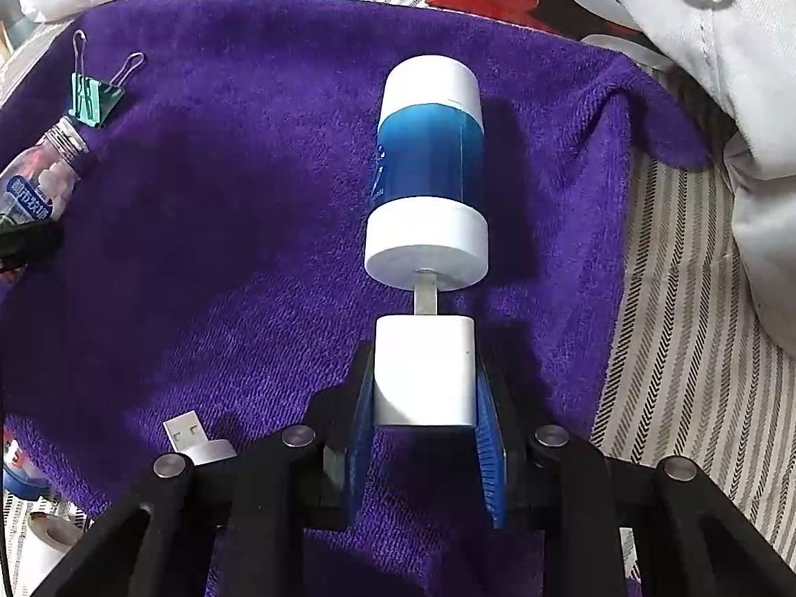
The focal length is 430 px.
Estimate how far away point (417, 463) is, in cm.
11.3
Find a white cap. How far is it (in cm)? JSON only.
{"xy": [422, 80], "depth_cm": 13.3}
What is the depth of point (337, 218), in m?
0.15
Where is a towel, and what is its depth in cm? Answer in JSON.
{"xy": [207, 279], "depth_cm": 13.9}
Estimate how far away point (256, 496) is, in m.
0.06
